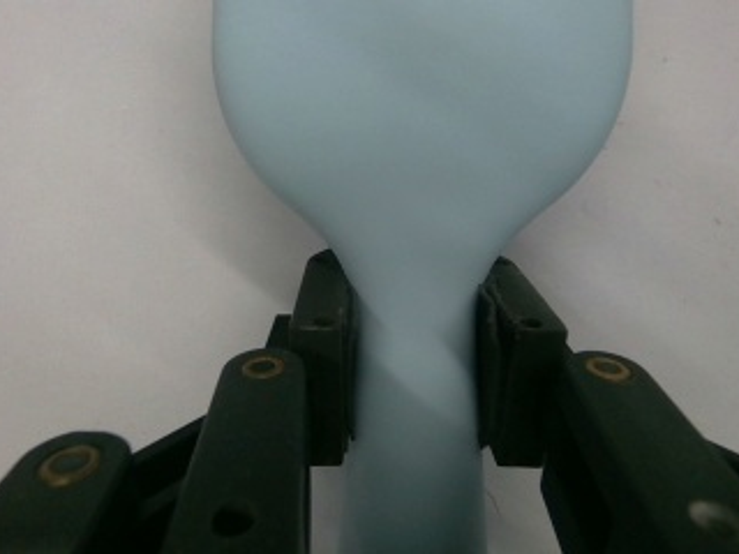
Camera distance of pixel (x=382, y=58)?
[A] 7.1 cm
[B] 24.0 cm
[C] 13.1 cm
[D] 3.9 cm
[A] 7.1 cm
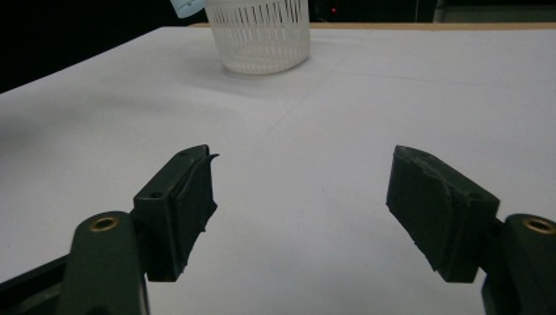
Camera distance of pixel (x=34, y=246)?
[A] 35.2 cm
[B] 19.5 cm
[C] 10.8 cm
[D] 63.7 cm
[B] 19.5 cm
